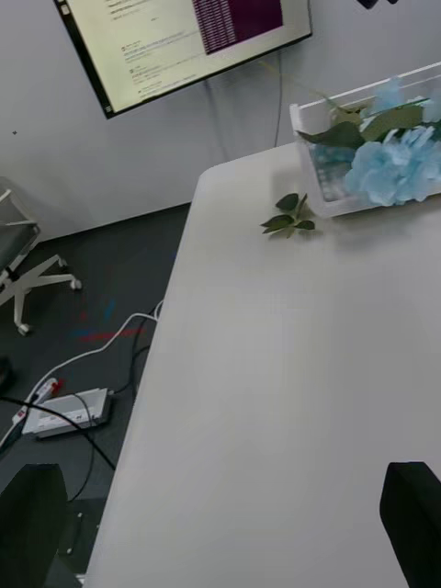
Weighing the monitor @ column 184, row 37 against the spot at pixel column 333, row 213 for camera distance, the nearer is the spot at pixel column 333, row 213.
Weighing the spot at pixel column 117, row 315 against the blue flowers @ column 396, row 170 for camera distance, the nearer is the blue flowers @ column 396, row 170.
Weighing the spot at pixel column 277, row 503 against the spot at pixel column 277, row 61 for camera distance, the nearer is the spot at pixel column 277, row 503.
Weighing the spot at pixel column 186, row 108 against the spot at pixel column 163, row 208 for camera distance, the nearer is the spot at pixel column 186, row 108.
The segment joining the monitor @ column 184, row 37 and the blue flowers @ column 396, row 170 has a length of 5 feet.
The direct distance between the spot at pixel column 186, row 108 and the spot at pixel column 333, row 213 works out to 6 feet.
